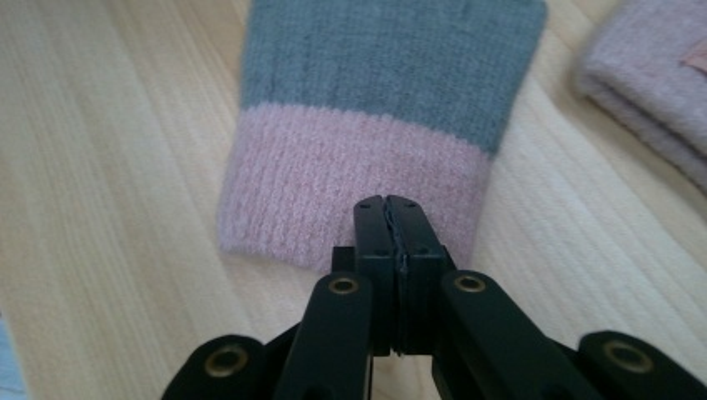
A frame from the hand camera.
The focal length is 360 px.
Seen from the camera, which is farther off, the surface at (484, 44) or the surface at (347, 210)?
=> the surface at (484, 44)
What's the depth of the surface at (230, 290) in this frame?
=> 12cm
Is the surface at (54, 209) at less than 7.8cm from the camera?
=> no
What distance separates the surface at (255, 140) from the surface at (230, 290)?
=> 5cm
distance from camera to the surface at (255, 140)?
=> 13cm
